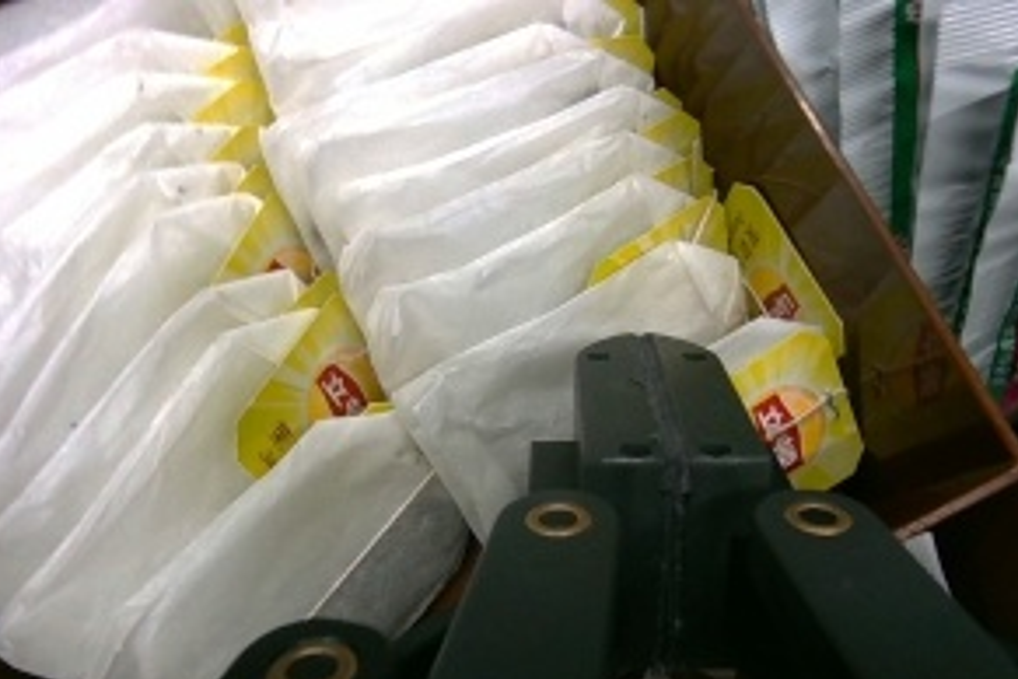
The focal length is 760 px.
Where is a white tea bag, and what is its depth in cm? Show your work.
Position in the image: (488, 404)
Opposite edges: (438, 466), (697, 248)
Span in pixels = √((697 − 438)² + (466 − 248)²) = 339 px
Real span ≈ 5.1 cm
Depth = focal length × real span / span in pixels = 760 × 5.1 / 339 = 11.4 cm
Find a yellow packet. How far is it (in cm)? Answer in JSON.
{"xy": [785, 288], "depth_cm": 11.6}
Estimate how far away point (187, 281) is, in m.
0.107
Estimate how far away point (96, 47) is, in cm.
10.9
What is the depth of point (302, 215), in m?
0.112
